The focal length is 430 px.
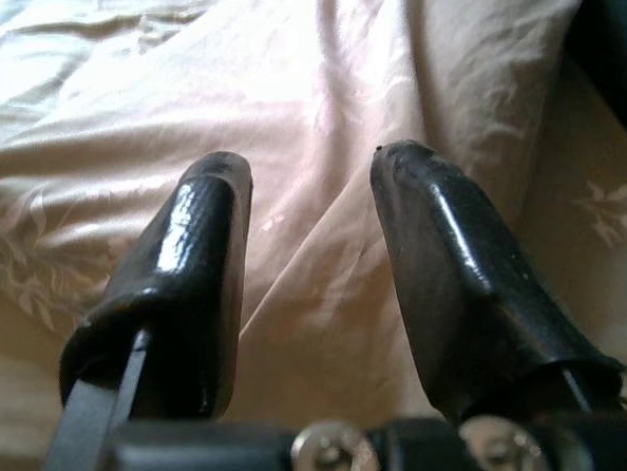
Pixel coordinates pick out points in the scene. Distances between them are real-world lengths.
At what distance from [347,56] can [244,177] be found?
282mm

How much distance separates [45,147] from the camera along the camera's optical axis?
0.284 m

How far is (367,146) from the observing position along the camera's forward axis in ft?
0.780

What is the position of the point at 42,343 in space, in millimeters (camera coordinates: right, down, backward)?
(-210, 84, -323)

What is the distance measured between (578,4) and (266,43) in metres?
0.305

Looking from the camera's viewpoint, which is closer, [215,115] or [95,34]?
[215,115]

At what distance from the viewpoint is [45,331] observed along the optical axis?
1.077ft

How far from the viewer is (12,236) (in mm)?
284

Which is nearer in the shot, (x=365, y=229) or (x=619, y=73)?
(x=365, y=229)

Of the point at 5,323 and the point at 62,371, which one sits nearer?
the point at 62,371

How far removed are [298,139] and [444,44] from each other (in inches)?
6.13

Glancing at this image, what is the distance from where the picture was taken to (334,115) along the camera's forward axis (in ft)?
0.881

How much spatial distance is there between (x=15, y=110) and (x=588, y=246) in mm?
656

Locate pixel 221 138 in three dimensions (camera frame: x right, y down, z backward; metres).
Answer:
(-0.062, -0.064, -0.280)

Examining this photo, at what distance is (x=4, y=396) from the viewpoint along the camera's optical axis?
30.0 cm

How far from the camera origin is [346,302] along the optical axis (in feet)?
0.603

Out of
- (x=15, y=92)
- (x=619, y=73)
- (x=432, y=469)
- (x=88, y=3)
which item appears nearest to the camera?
(x=432, y=469)

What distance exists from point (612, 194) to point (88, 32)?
2.406 feet

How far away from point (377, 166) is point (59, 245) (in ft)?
0.786

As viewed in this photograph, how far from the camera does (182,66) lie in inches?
14.43

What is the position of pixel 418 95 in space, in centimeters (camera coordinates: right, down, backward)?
(6.1, -8.2, -24.8)

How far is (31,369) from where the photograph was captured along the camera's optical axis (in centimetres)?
31.2

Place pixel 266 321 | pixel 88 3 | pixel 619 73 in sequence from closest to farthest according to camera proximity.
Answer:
1. pixel 266 321
2. pixel 619 73
3. pixel 88 3
